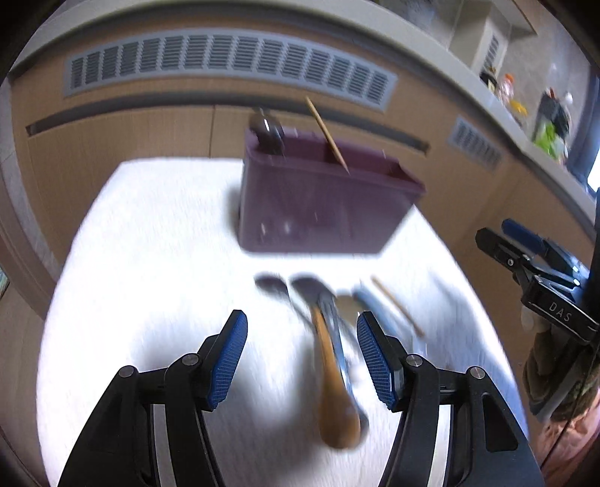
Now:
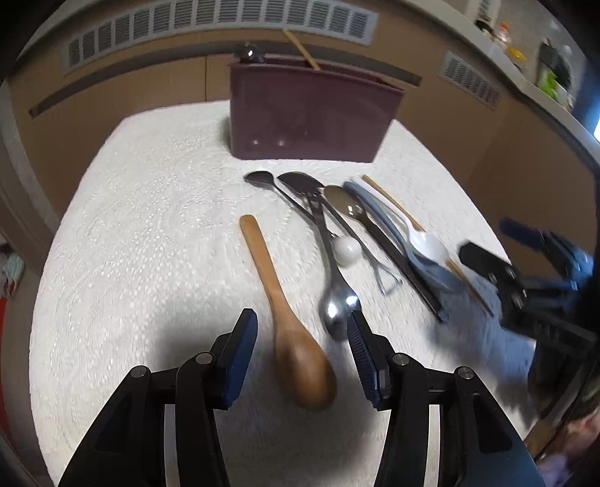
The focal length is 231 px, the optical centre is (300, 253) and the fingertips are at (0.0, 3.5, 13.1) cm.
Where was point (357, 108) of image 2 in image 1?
[373, 202]
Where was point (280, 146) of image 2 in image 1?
[289, 233]
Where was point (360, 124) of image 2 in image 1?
[373, 216]
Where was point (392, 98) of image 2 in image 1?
[410, 198]
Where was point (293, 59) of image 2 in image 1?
[313, 137]
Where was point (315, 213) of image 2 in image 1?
[323, 327]
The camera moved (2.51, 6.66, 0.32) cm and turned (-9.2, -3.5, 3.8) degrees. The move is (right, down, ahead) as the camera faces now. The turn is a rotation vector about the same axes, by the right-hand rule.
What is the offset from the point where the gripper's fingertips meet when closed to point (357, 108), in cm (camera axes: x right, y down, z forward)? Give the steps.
In image 1: (373, 202)
Lens distortion: too large to triangulate
Estimated depth ≈ 19.7 cm
Right of the camera ≈ 5.8 cm
Down from the camera ≈ -14.8 cm
From the fingertips = (right, down, depth) - fingertips = (5.8, -14.8, 19.7) - (0.0, 3.5, 13.1) = (5.8, -18.3, 6.6) cm
If I closed now, would that point be between the fingertips? no
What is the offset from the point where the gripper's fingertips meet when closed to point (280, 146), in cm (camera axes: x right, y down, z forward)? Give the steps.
In image 1: (289, 233)
Lens distortion: too large to triangulate
Estimated depth ≈ 22.1 cm
Right of the camera ≈ -2.1 cm
Down from the camera ≈ -11.1 cm
From the fingertips = (right, down, depth) - fingertips = (-2.1, -11.1, 22.1) - (0.0, 3.5, 13.1) = (-2.1, -14.6, 9.0) cm
If I closed now, would that point be between the fingertips? no
